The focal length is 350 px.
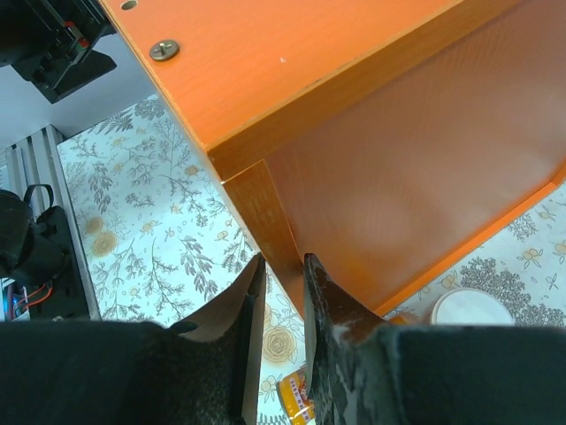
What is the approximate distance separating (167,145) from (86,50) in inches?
11.40

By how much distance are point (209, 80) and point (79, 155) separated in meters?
0.613

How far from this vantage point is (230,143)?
75mm

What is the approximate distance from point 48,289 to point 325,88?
20.27 inches

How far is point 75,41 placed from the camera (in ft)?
0.858

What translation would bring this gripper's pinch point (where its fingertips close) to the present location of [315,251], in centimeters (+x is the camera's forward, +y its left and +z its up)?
(0.1, -1.3, 0.4)

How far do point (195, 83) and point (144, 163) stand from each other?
0.517 metres

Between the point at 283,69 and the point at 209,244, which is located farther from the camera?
the point at 209,244

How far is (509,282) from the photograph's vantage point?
37.3cm

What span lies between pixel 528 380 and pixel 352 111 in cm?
8.1

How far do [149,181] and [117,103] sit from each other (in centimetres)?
25.1

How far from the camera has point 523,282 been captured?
37.1 centimetres

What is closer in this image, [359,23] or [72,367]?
[72,367]

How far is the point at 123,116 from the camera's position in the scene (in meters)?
0.618

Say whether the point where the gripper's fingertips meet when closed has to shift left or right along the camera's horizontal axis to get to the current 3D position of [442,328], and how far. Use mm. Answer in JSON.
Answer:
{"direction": "right", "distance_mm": 16}

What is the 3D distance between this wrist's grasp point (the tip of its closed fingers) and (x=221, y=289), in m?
0.298

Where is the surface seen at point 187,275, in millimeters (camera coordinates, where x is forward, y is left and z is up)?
(445, 127, -76)

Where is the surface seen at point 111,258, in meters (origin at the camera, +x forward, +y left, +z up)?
(0.478, 0.242, -0.058)

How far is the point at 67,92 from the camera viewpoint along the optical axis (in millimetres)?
338

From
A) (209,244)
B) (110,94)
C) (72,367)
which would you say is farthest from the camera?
(110,94)

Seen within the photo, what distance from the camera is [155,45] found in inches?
3.53

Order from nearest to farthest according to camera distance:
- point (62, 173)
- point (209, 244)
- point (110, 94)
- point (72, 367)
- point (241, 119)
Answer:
1. point (72, 367)
2. point (241, 119)
3. point (209, 244)
4. point (62, 173)
5. point (110, 94)

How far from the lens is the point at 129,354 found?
3.2cm

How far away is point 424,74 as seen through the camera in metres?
0.105

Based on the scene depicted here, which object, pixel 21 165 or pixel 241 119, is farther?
pixel 21 165

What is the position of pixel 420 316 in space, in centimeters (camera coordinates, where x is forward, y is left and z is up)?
(37.3, -14.5, -10.8)

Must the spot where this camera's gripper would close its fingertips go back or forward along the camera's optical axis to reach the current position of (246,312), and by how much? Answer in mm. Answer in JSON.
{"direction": "back", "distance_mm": 63}
